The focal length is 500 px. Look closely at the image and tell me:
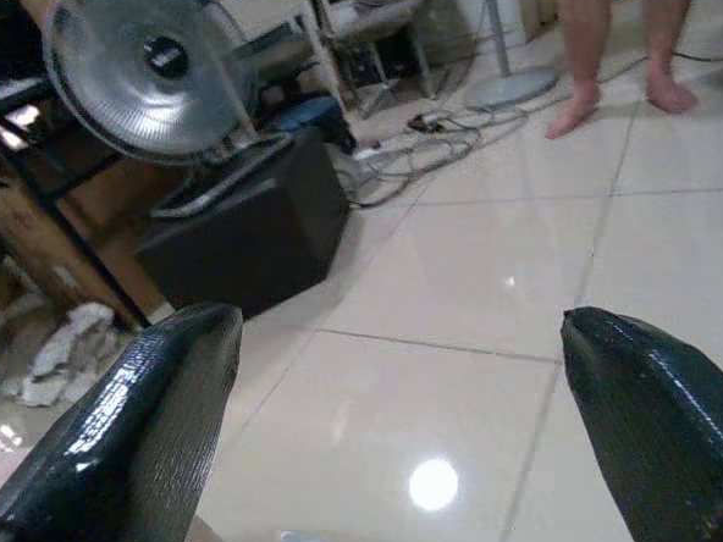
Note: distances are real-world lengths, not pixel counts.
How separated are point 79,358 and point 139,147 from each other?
590 millimetres

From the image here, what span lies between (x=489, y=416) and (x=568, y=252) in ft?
1.328

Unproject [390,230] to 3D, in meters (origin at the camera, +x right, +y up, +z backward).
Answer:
(0.076, 0.108, -1.317)

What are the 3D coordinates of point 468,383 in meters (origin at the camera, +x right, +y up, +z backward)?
(0.181, -0.191, -0.841)

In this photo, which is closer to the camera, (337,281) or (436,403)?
(436,403)

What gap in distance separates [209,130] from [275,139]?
20.6cm

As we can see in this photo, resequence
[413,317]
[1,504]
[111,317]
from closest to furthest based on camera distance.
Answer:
[1,504]
[413,317]
[111,317]

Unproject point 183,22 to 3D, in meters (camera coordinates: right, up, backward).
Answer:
(-0.393, 0.550, -1.105)

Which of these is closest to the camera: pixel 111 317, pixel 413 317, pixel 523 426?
pixel 523 426

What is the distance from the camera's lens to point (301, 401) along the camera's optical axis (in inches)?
36.89

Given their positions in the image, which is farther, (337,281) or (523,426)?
(337,281)

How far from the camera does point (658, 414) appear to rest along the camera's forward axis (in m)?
0.069

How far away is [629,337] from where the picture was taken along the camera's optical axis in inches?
3.21

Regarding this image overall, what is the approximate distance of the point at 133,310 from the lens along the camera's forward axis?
4.051ft

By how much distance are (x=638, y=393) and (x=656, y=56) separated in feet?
5.104

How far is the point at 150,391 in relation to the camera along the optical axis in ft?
0.218

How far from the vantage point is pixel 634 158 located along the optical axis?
1.182 meters

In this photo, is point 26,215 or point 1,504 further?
point 26,215

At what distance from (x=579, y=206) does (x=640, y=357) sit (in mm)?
1127

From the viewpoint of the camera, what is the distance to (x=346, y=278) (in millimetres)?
1201

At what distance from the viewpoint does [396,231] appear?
1.301m

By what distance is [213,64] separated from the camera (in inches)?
44.78

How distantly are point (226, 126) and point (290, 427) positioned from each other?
687 mm
